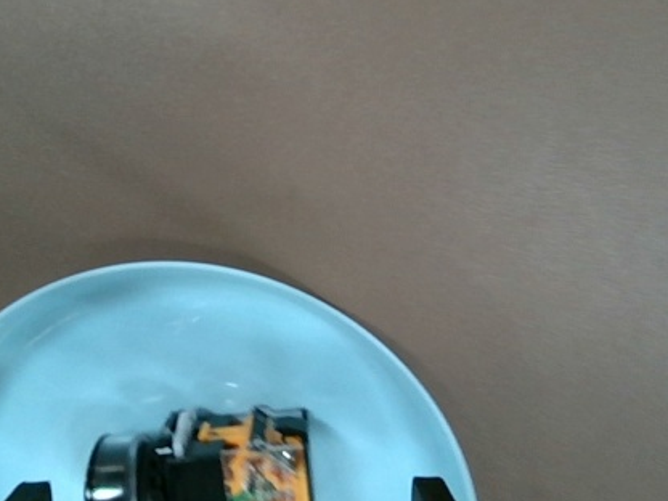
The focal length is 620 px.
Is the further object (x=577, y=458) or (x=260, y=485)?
(x=577, y=458)

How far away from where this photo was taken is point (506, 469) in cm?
20.6

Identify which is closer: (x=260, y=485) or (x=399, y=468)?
(x=260, y=485)

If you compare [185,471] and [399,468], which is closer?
[185,471]

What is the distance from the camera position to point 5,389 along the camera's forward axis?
0.644ft

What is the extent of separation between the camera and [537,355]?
7.86 inches

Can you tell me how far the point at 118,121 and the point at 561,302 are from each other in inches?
5.77

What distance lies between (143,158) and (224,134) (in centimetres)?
2.6

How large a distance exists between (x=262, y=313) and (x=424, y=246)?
0.178ft

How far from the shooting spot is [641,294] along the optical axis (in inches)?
7.73

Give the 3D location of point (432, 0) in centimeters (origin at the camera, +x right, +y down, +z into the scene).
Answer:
(2.8, -7.1, 18.1)

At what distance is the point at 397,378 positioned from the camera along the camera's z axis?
189 mm

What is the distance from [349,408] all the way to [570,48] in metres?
0.126

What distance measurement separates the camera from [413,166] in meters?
0.189

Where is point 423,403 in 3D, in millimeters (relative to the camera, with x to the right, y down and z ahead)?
(26, 45, 187)

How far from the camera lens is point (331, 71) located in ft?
0.605

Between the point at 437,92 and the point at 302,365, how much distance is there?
0.304 ft

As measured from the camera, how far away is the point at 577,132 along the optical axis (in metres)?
0.188

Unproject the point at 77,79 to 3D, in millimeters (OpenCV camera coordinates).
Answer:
(-78, -52, 184)

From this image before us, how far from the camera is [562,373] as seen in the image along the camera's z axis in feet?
0.658

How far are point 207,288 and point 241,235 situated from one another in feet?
0.064
